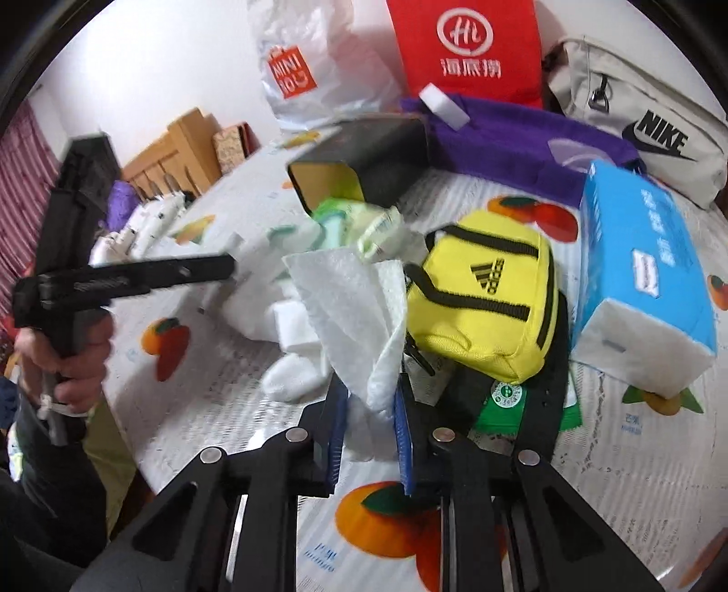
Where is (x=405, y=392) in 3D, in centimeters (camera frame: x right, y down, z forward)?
(1.3, 3.0, 10.0)

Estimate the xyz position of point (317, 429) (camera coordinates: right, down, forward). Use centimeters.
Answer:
(-1.6, 3.7, 8.0)

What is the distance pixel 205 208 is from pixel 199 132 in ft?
2.048

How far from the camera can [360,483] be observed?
11.6 cm

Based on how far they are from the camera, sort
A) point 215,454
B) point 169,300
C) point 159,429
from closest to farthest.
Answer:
point 215,454 < point 159,429 < point 169,300

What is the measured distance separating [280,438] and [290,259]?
62mm

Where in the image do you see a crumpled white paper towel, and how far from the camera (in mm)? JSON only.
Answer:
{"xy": [352, 310], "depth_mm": 100}

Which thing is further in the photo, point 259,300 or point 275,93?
point 275,93

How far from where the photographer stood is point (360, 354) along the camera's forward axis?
0.331ft

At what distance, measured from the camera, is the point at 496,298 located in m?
0.125

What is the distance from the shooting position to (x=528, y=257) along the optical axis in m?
0.135

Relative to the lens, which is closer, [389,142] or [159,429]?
[159,429]

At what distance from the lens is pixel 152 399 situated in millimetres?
168

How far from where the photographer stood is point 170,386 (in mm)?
172

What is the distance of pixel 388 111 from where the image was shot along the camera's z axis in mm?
393

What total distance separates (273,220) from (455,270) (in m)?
0.205

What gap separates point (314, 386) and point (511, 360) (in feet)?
0.325

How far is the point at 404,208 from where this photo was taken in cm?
23.1
